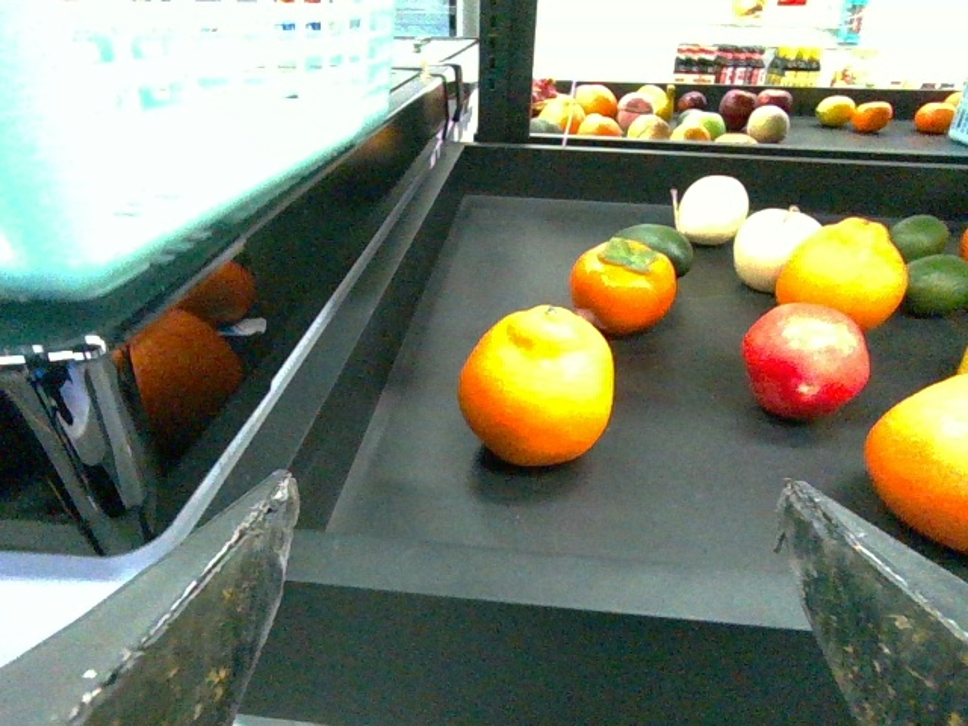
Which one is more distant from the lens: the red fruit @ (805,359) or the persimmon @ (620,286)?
The persimmon.
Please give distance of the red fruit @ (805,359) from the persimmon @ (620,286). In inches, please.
6.2 in.
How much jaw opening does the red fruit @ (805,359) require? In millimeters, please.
78 mm.
